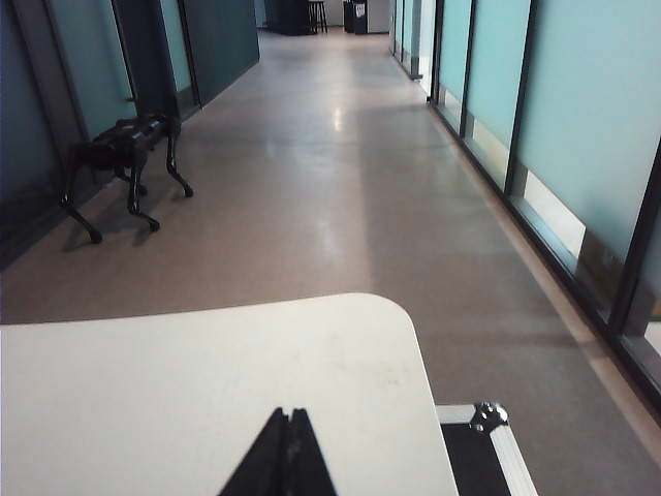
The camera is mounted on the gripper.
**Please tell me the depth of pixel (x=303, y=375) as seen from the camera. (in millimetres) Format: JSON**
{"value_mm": 338}

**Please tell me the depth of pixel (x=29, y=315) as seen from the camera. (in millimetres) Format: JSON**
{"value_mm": 1659}

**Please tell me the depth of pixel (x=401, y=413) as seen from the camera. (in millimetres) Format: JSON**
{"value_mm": 304}

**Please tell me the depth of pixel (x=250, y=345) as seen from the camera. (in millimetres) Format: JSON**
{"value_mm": 369}

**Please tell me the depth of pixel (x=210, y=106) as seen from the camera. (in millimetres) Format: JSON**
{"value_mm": 4608}

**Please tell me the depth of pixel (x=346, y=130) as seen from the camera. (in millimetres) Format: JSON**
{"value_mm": 3676}

